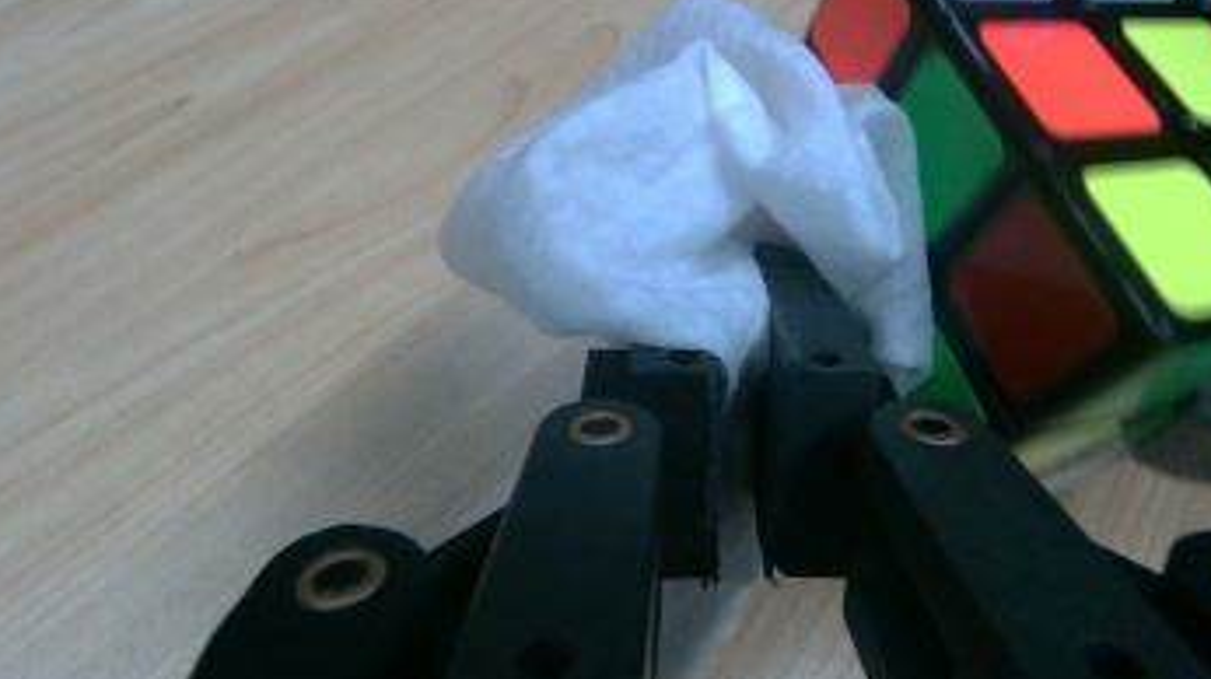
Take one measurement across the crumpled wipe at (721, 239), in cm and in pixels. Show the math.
Real size ~ 4.1 cm
Edges: (654, 344), (827, 77)
Size in pixels = sqrt((827 - 654)**2 + (344 - 77)**2) = 318 px
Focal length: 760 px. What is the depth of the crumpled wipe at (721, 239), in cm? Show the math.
Distance from the camera = focal length * real size / size in pixels = 760 * 4.1 / 318 = 9.8 cm
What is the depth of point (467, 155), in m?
0.22
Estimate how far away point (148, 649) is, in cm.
13.7
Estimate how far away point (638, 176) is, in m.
0.09
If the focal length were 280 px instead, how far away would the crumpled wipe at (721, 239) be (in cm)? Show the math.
Distance from the camera = focal length * real size / size in pixels = 280 * 4.1 / 318 = 3.6 cm
